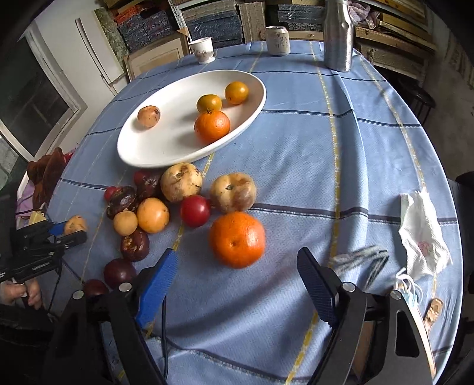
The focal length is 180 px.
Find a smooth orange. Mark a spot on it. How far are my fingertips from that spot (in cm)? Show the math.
Where the fingertips would meet: at (239, 252), depth ≈ 12.9 cm
Smooth orange: at (236, 234), depth ≈ 13.5 cm
Ahead = object depth - fingertip depth = 13.5 - 12.9 = 0.6 cm
Right of the fingertips ≈ -0.3 cm
Down from the fingertips ≈ -1.2 cm
Total distance = sqrt(ahead^2 + right^2 + down^2) = sqrt(0.6^2 + (-0.3)^2 + (-1.2)^2) = 1.4 cm
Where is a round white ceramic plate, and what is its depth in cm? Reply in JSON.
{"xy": [171, 142], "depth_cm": 25.2}
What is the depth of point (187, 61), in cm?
49.3
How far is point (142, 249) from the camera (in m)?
0.173
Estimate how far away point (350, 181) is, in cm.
16.7
